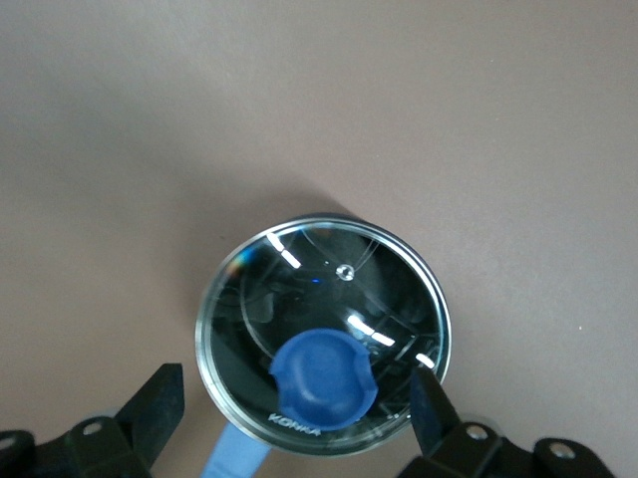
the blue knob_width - 5.4 centimetres
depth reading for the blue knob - 21.6 centimetres
